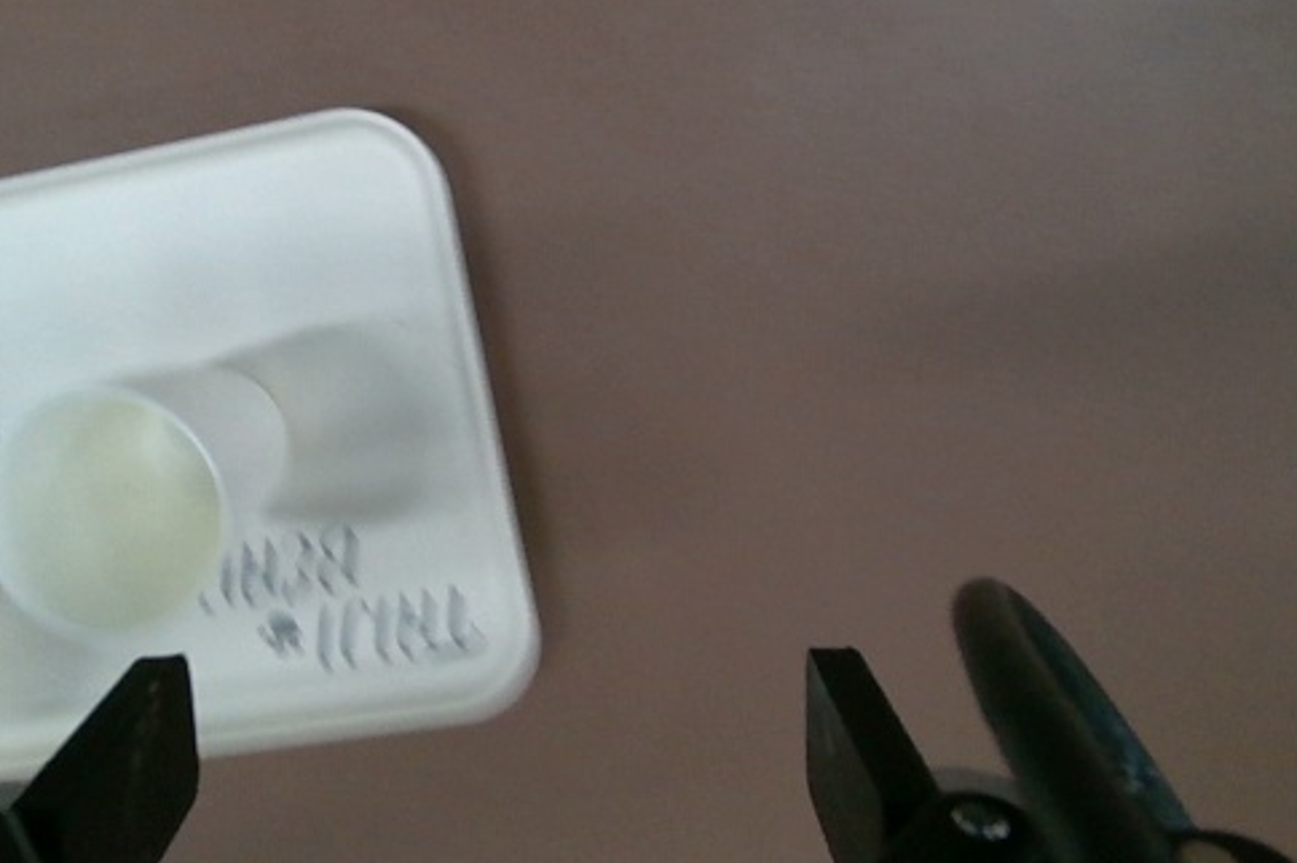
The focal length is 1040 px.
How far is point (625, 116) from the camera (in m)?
0.356
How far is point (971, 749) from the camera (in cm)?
37.4
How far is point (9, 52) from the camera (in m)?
0.373
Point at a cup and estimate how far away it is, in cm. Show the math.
Pixel: (116, 491)
Edges: (116, 384), (157, 622)
Size in the image = √((157 − 116)² + (622 − 384)²) = 242 px
True size ≈ 7.8 cm
Distance = focal length × true size / size in the image = 1040 × 7.8 / 242 = 33.5 cm
